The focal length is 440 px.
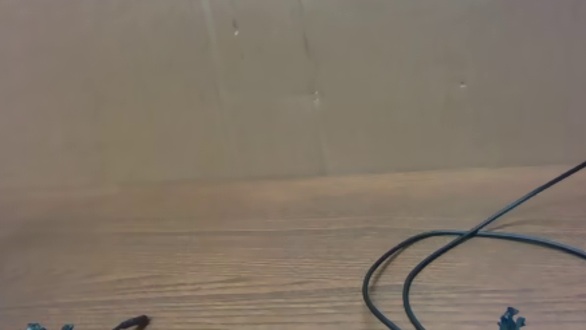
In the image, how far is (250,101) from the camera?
65.3 centimetres

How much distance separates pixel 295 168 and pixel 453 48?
0.897 feet

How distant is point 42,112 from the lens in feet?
2.525

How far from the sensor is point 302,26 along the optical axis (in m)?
0.591

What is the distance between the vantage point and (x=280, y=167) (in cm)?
67.9

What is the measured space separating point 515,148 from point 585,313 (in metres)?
0.287

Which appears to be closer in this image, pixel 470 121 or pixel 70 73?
pixel 470 121

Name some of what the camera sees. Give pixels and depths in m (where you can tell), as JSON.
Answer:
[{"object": "cable", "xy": [500, 235]}, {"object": "brown cardboard wall", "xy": [259, 59], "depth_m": 0.625}]

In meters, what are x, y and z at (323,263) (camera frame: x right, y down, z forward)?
(0.032, 0.102, 0.447)

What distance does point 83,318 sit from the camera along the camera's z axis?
0.426m

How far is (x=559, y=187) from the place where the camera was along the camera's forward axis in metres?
0.507

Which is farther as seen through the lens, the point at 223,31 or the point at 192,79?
the point at 192,79

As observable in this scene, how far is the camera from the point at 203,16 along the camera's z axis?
0.624 m

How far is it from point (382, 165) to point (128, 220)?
382 millimetres

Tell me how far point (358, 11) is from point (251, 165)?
277 mm

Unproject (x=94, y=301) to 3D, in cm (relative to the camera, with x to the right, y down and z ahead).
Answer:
(-21.4, 14.7, 45.4)

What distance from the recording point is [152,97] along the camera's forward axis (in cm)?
69.6

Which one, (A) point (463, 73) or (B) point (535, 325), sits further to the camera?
(A) point (463, 73)
